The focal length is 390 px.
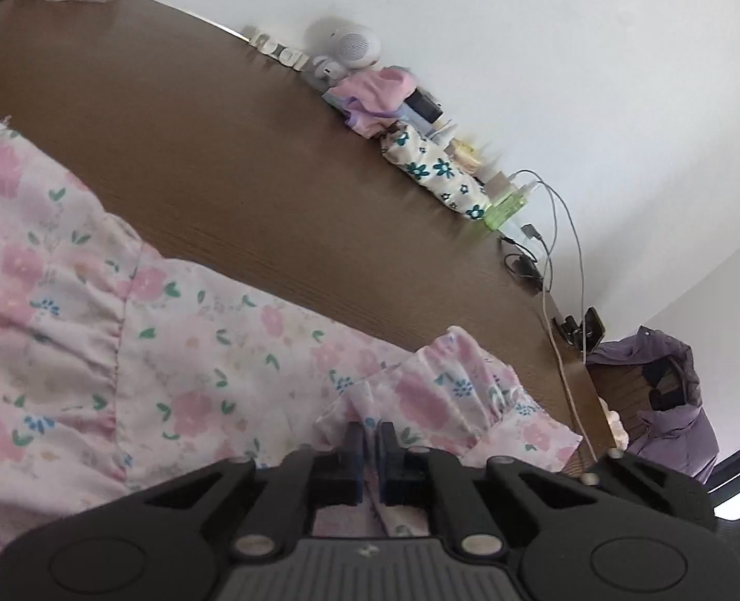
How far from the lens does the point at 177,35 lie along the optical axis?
360 millimetres

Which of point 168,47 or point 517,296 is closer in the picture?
point 168,47

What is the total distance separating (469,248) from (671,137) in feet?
2.38

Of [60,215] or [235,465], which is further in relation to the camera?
[60,215]

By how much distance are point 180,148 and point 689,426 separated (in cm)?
107.7

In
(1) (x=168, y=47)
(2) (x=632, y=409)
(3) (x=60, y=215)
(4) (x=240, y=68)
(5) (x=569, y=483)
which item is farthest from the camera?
(2) (x=632, y=409)

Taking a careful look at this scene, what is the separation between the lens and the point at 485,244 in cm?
58.2

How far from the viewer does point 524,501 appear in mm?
67

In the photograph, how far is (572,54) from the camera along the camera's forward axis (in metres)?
0.57

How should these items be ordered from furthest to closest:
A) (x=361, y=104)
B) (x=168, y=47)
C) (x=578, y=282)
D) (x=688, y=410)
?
(x=578, y=282)
(x=688, y=410)
(x=361, y=104)
(x=168, y=47)

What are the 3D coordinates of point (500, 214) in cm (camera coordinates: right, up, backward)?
(24.0, 16.3, -67.5)

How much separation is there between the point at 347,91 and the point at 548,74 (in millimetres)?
413

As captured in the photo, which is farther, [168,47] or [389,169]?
[389,169]

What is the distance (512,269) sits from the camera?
606 mm

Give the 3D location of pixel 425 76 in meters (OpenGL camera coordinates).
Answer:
(0.099, 0.409, -0.609)

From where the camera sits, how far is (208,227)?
0.20 meters

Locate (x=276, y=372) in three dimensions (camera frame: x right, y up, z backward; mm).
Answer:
(-37, -28, -147)

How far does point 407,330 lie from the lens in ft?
0.88

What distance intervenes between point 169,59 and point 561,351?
0.64 metres

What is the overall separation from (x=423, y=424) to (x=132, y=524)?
130 millimetres

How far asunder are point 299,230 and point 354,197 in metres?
0.11

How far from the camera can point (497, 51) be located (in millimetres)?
574

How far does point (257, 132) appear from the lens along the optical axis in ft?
1.02
